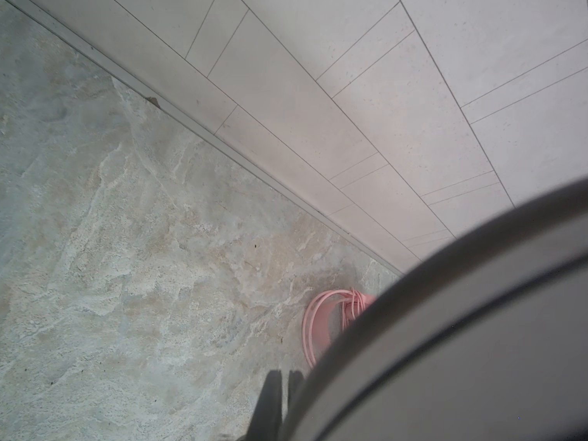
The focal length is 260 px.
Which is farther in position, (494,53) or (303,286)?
(303,286)

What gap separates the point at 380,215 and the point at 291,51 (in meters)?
0.415

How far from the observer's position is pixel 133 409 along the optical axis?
0.957ft

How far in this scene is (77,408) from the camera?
10.21 inches

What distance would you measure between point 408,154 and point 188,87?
400 mm

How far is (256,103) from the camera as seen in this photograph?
448 millimetres

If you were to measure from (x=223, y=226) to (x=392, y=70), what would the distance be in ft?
1.100

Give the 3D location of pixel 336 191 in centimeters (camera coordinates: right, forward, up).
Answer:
(9.5, 60.6, 6.0)

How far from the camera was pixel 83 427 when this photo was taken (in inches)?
10.16

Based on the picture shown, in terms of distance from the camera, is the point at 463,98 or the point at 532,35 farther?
the point at 463,98

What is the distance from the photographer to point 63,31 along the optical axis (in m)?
0.363

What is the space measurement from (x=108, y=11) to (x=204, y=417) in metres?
0.537

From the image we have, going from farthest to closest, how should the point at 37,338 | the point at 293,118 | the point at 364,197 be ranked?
the point at 364,197, the point at 293,118, the point at 37,338

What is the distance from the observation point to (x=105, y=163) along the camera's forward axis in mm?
346

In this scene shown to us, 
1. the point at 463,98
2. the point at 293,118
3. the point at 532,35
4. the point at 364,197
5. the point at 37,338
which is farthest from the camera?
the point at 364,197

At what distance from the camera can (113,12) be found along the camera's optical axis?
35.8 centimetres

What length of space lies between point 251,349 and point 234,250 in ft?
0.510

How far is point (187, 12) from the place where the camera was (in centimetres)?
34.9

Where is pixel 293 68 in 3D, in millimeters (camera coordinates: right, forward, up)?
(-3, 391, 207)

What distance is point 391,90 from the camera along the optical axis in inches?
15.72

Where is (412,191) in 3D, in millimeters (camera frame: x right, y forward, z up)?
(250, 570, 55)

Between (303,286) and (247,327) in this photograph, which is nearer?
(247,327)

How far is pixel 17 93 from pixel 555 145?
74.9 cm
